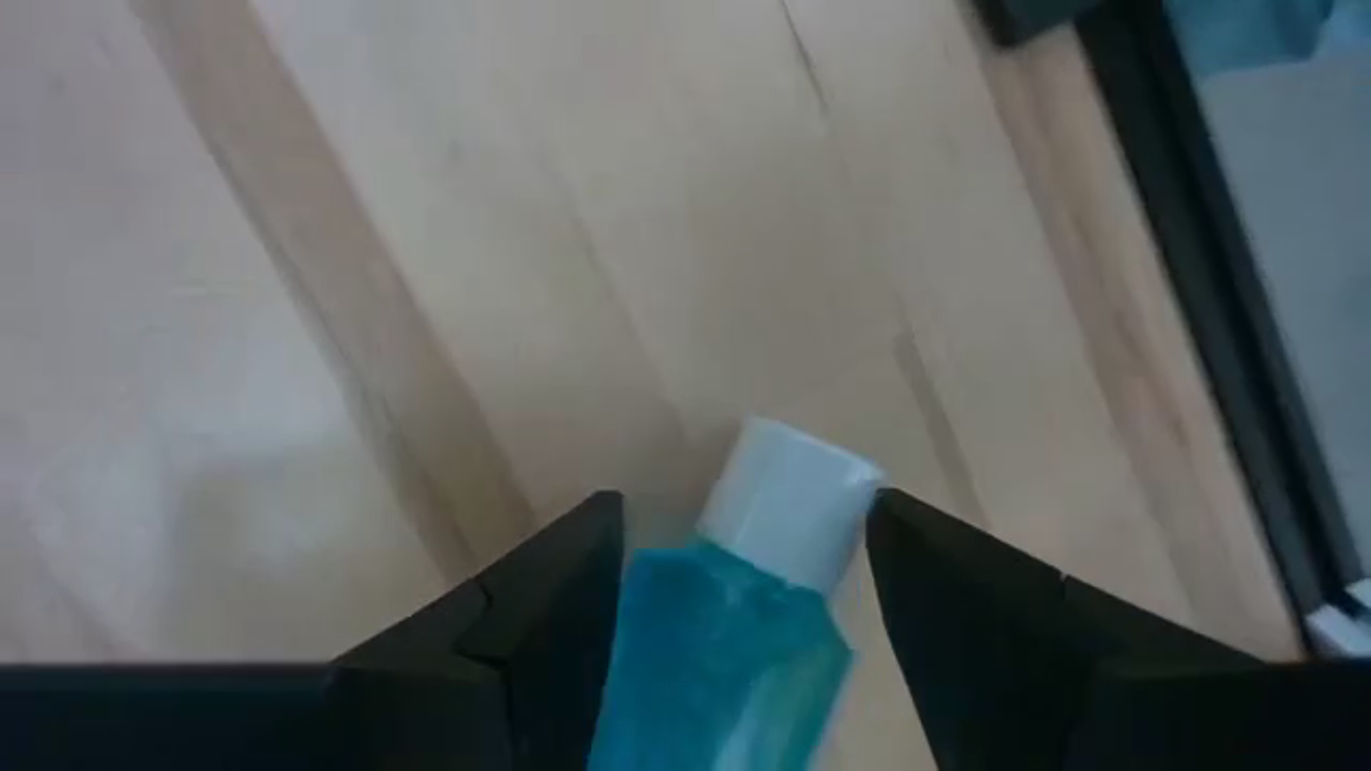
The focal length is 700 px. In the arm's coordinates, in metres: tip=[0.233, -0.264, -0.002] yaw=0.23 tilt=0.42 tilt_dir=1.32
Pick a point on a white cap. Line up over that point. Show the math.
White cap: at (797, 489)
Where the gripper would land: (753, 513)
Gap right in the picture ≈ 0.004 m
Gap up in the picture ≈ 0.005 m
Picture right, in the arm's axes = (cos(yaw), sin(yaw)) = (cos(0.23), sin(0.23)) = (0.974, 0.228)
Picture up, in the arm's axes = (-sin(yaw), cos(yaw)) = (-0.228, 0.974)
Move = gap right * picture right + gap up * picture up = 0.004 * (0.974, 0.228) + 0.005 * (-0.228, 0.974) = (0.003, 0.006) m
Goal = tip + move = (0.233, -0.264) + (0.003, 0.006) = (0.236, -0.258) m
Distance to move = sqrt(0.003^2 + 0.006^2) = 0.007 m
Lined up before moving (within 0.02 m)? 0.007 < 0.02, so yes
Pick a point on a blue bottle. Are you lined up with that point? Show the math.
Blue bottle: at (731, 662)
Where the gripper would land: (753, 513)
Gap right in the picture ≈ -0.007 m
Gap up in the picture ≈ -0.019 m
Picture right, in the arm's axes = (cos(yaw), sin(yaw)) = (cos(0.23), sin(0.23)) = (0.974, 0.228)
Picture up, in the arm's axes = (-sin(yaw), cos(yaw)) = (-0.228, 0.974)
Move = gap right * picture right + gap up * picture up = -0.007 * (0.974, 0.228) + (-0.019) * (-0.228, 0.974) = (-0.002, -0.020) m
Goal = tip + move = (0.233, -0.264) + (-0.002, -0.020) = (0.231, -0.284) m
Distance to move = sqrt((-0.002)^2 + (-0.020)^2) = 0.02010 m
Lined up (within 0.02 m)? 0.02010 >= 0.02, so no
